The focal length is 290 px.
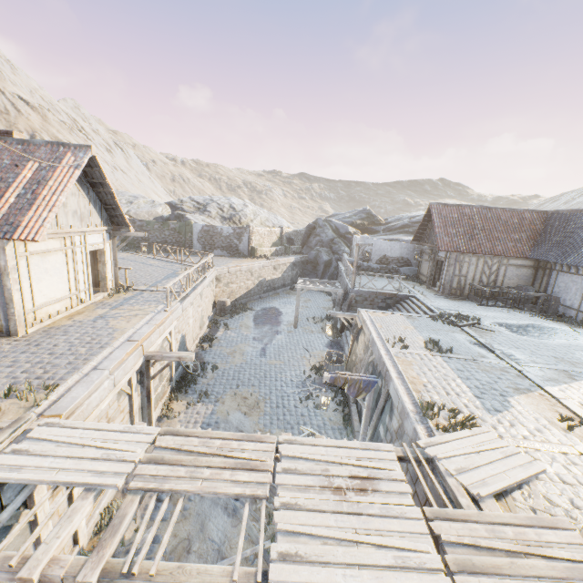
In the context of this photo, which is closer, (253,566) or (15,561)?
(15,561)

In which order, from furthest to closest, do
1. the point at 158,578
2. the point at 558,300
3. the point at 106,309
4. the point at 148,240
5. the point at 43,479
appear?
1. the point at 148,240
2. the point at 558,300
3. the point at 106,309
4. the point at 43,479
5. the point at 158,578

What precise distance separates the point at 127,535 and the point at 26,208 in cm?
922

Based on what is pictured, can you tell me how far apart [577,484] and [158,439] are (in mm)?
7313

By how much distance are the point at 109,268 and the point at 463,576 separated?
15424 mm

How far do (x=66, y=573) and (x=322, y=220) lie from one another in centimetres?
3593

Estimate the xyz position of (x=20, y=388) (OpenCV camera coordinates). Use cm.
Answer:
(-599, 214, 644)

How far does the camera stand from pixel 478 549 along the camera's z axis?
12.0ft

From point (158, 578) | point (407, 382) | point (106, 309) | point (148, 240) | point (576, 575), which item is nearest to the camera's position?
point (158, 578)

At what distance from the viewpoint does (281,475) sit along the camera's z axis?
4457 millimetres

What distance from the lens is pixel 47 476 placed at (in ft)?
13.5

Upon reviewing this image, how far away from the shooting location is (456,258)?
18.5m

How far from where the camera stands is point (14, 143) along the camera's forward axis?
9.97 meters

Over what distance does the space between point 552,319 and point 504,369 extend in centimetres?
942

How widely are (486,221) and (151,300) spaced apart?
21157 mm

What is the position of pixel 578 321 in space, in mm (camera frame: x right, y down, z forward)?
(14820, 1527, 15031)

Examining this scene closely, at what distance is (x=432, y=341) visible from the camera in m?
10.9

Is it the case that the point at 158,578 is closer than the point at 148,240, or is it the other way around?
the point at 158,578

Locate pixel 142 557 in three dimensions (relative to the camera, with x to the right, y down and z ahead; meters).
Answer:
(-1.70, 3.04, 3.32)

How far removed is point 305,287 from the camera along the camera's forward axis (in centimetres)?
1972

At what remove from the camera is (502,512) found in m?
4.27

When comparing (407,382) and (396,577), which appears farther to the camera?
(407,382)

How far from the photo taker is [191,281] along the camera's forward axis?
1566cm
